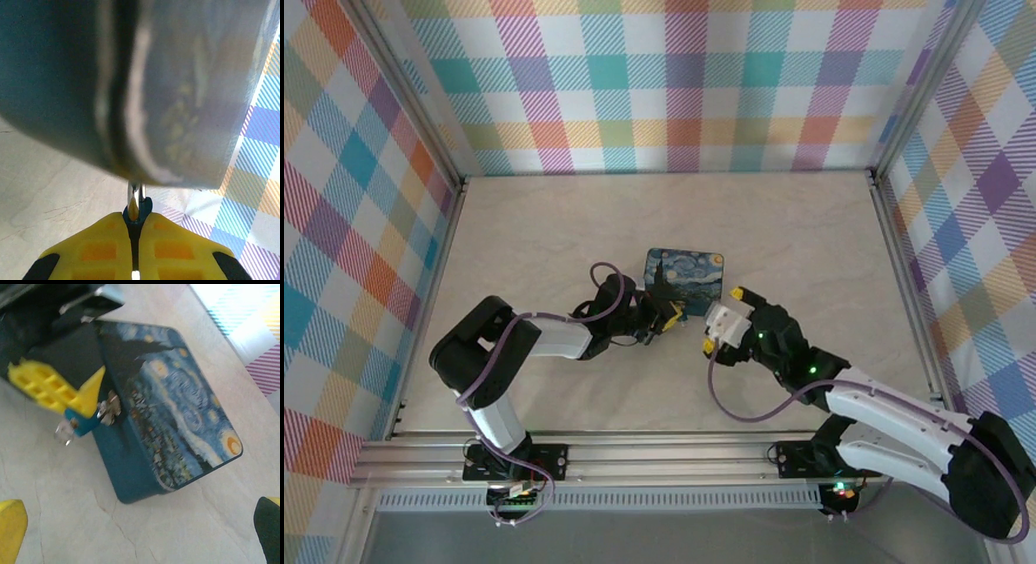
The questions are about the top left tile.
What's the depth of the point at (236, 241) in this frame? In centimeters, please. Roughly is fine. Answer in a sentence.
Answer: The camera sees the point at (236, 241) at a depth of 62 centimeters.
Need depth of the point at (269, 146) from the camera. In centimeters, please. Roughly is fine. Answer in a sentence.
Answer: The z-distance from the camera to the point at (269, 146) is 61 centimeters.
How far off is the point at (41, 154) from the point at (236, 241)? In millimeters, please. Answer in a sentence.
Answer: The point at (41, 154) lies at a distance from the point at (236, 241) of about 654 millimeters.
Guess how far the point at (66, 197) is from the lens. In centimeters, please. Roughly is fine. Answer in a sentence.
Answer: Relative to the camera, the point at (66, 197) sits at a depth of 13 centimeters.
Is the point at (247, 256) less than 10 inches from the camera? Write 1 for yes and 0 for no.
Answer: 0
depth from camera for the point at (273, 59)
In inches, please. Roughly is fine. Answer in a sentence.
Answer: The z-distance from the camera to the point at (273, 59) is 24 inches.
